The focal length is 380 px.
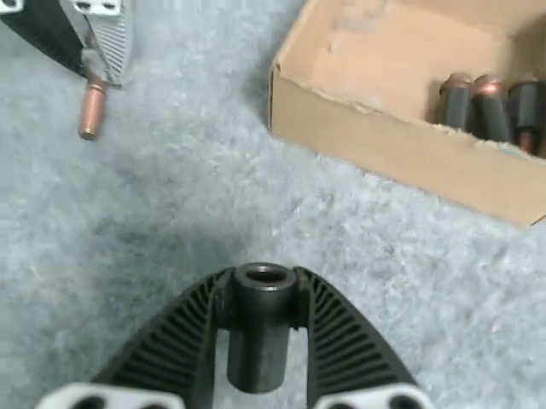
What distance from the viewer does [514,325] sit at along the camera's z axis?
0.594 feet

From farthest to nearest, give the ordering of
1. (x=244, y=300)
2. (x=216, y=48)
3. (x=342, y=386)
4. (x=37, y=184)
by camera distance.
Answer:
(x=216, y=48)
(x=37, y=184)
(x=244, y=300)
(x=342, y=386)

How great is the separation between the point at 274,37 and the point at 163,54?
0.075 metres

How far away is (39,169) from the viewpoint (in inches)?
8.11

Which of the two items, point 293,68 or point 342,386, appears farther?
point 293,68

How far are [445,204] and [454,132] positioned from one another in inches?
2.13

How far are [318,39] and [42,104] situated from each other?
170mm

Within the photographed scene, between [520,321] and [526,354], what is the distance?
1.5cm

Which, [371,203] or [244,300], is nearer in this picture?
[244,300]

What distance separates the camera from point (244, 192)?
0.206 m

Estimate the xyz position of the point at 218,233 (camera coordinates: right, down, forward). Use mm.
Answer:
(-32, 14, 194)

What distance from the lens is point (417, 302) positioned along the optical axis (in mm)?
184

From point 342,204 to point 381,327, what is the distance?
66mm

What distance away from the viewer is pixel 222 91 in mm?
240

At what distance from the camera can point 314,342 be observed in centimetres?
9.3

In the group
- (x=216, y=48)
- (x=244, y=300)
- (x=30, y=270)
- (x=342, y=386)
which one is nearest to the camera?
(x=342, y=386)

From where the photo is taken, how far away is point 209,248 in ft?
0.624

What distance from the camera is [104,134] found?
219 millimetres

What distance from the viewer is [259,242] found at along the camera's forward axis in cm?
19.3

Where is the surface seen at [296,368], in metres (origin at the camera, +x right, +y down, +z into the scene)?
(0.006, 0.071, 0.166)

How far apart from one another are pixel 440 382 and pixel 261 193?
122 millimetres

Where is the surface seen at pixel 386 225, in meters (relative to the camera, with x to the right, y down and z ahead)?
(0.054, 0.011, 0.203)

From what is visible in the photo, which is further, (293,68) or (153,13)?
(153,13)
